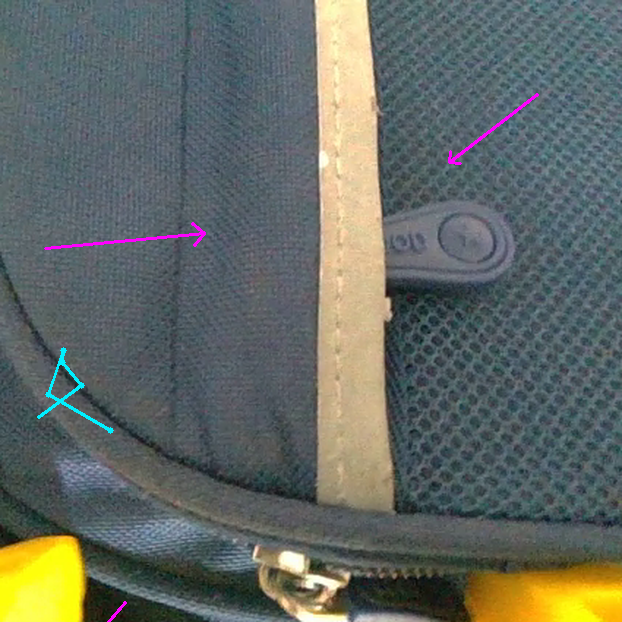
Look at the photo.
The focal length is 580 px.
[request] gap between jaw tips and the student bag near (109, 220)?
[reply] Looks like 2.4 in.
